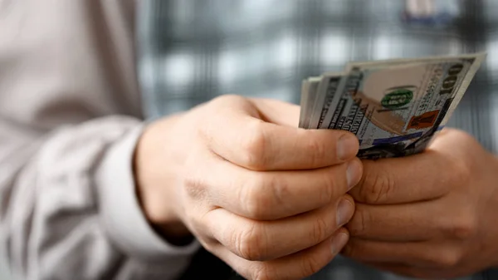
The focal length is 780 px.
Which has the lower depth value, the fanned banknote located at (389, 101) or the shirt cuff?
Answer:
The fanned banknote
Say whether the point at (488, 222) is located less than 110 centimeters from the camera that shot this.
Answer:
Yes
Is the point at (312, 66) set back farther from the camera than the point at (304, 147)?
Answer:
Yes
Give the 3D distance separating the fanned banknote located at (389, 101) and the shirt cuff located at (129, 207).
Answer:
Roughly 18.4 centimeters
